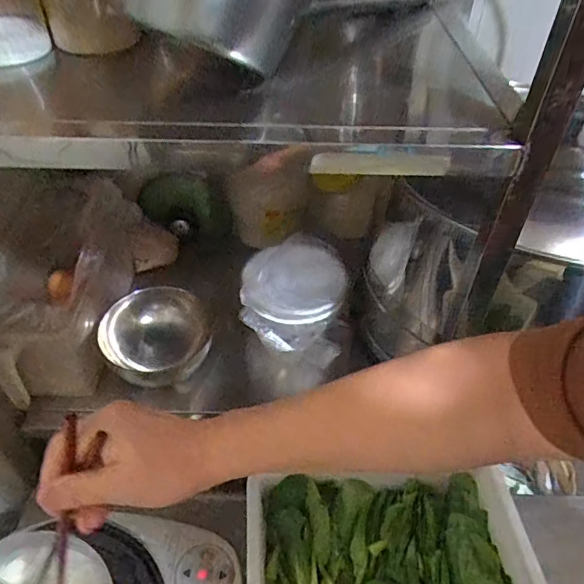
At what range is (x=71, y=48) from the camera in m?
0.474

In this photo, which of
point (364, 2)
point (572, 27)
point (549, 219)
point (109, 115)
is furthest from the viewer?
point (109, 115)

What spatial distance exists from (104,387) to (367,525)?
0.375m

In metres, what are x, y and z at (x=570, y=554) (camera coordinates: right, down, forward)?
(0.347, 0.327, 0.614)

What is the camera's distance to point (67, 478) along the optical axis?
0.356 metres

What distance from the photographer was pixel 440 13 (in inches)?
22.97

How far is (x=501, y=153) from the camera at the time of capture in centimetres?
35.7

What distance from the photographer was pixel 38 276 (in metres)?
0.739

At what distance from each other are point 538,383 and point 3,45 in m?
0.524

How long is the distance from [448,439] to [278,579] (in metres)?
0.295

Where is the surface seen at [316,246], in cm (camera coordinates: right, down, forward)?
(3.8, -6.9, 74.2)

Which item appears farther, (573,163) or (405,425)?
(573,163)

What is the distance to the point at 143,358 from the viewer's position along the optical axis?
69.6 cm

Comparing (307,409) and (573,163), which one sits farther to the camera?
(573,163)

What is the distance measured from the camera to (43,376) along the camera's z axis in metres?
0.629

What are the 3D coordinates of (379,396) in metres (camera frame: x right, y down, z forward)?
(0.065, 0.077, 0.363)

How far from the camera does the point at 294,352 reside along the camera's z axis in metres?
0.702

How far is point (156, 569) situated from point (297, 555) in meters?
0.163

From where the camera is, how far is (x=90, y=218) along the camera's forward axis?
0.742 metres

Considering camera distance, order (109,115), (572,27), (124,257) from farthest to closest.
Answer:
1. (124,257)
2. (109,115)
3. (572,27)

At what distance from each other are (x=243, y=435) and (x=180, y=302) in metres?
0.365

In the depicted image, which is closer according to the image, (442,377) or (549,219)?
(442,377)

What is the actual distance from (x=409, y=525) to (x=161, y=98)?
0.574 meters
